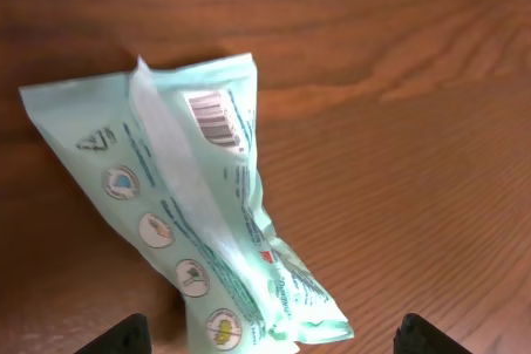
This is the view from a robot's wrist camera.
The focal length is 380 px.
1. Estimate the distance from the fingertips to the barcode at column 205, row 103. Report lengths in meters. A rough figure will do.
0.09
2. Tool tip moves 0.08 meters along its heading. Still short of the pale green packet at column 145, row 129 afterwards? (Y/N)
N
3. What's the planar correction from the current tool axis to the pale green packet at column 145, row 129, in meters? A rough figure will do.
left by 0.04; up by 0.04
